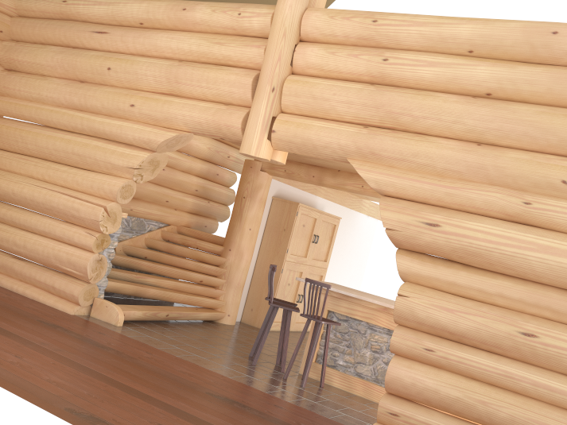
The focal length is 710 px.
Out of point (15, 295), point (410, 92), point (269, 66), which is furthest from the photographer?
point (15, 295)

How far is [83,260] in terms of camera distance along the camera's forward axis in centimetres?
950

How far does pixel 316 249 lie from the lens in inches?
544

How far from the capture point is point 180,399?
6.68 m

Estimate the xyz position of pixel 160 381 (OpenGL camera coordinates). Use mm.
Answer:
(-1264, -1736, -7162)

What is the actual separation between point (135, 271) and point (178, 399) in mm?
5923

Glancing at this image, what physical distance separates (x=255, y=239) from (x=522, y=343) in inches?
259

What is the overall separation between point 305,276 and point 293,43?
608 centimetres

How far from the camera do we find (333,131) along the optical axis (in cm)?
797

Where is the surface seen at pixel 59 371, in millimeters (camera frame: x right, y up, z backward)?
(-2111, -1497, -6559)

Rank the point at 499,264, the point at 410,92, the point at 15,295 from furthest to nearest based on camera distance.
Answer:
the point at 15,295 > the point at 410,92 > the point at 499,264

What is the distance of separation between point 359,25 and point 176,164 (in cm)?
538

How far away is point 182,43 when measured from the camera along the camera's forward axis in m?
9.35

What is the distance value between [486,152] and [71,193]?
18.9 feet

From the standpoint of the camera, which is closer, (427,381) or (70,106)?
(427,381)

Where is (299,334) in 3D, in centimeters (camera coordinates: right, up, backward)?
(30, -234, -1350)

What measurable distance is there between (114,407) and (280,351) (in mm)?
4143

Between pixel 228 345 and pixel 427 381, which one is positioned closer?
pixel 427 381

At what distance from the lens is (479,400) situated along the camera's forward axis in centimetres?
670

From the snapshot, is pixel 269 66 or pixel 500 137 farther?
pixel 269 66

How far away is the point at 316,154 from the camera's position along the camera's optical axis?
8175 mm

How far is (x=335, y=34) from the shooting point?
27.0 ft

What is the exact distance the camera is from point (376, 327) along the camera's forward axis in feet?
30.1
